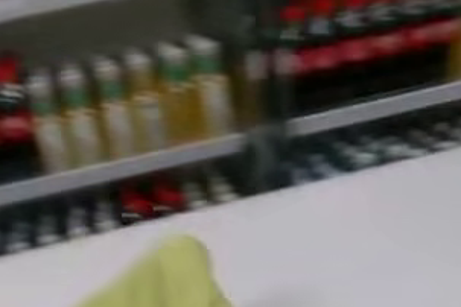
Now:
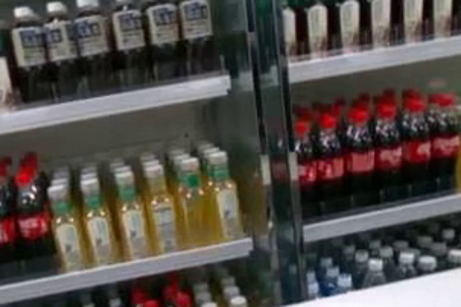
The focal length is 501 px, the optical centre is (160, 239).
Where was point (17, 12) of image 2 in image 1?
out of view
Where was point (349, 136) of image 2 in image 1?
[342, 21]
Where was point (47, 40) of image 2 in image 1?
out of view
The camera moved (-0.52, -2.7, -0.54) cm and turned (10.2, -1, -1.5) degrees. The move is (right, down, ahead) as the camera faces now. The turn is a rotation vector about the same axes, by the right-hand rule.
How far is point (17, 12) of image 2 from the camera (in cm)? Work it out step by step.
In image 1: out of view, so can't triangulate
Depth ≈ 99.3 cm
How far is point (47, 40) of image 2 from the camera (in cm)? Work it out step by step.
In image 1: out of view, so can't triangulate
Depth ≈ 101.3 cm
